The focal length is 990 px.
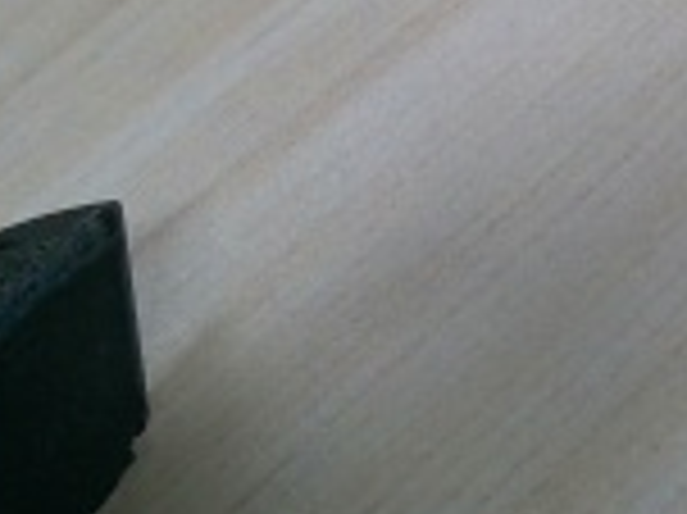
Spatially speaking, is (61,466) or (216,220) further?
(216,220)

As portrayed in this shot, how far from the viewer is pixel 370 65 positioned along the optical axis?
115 mm

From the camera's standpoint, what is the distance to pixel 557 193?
0.345 ft

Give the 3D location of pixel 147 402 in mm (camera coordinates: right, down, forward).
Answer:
(-18, 14, 103)

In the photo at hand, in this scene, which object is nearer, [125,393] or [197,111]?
[125,393]

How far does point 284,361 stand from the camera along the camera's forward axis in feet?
0.34

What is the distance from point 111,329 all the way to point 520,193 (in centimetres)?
4.5

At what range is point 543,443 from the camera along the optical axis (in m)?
0.10

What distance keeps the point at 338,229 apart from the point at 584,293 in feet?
0.09

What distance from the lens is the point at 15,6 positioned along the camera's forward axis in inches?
4.98

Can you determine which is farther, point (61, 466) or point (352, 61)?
point (352, 61)

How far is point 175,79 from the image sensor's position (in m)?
0.12

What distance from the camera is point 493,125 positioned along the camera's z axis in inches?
4.31

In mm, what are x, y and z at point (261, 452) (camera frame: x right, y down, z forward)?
(-7, 19, 101)

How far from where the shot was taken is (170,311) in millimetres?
108

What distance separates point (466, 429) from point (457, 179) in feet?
0.09

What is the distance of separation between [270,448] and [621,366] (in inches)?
1.39

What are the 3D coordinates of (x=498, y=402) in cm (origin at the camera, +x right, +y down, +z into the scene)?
(1.6, 1.4, 9.8)

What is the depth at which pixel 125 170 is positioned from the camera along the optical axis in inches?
4.54

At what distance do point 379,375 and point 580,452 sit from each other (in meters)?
0.02

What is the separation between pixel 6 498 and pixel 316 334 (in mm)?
38
